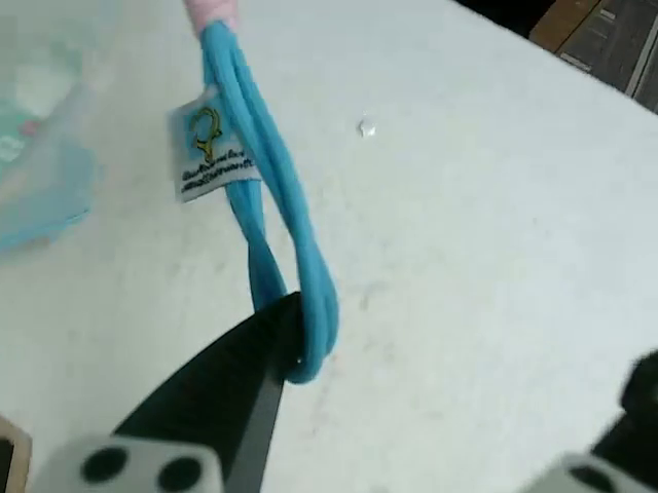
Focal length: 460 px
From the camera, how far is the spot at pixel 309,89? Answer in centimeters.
around 39.8 cm
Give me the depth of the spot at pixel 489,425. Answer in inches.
around 13.3 in
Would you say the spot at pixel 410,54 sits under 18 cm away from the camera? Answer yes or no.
no
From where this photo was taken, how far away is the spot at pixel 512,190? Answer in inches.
around 15.6 in
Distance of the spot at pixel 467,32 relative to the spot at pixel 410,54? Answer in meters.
around 0.066 m
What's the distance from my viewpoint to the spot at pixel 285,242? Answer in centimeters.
around 35.8 cm
